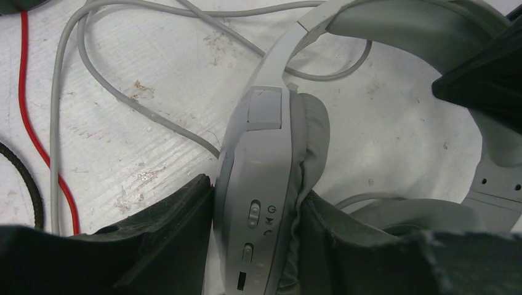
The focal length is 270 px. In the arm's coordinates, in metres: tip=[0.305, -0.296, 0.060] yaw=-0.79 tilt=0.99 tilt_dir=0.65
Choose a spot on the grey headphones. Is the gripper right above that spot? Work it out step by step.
Grey headphones: pixel (274, 150)
Going straight down, the gripper lands at: (250, 180)
Error right in the picture ≈ 0.003 m
Error up in the picture ≈ 0.013 m
Picture right, in the arm's axes = (cos(yaw), sin(yaw)) = (cos(-0.79), sin(-0.79)) = (0.704, -0.710)
Picture up, in the arm's axes = (-sin(yaw), cos(yaw)) = (0.710, 0.704)
Move = error right * picture right + error up * picture up = 0.003 * (0.704, -0.710) + 0.013 * (0.710, 0.704) = (0.011, 0.007) m
Goal = tip + move = (0.305, -0.296) + (0.011, 0.007) = (0.316, -0.289) m
Distance to move = sqrt(0.011^2 + 0.007^2) = 0.013 m
Lined up (within 0.02 m)? 0.013 < 0.02, so yes
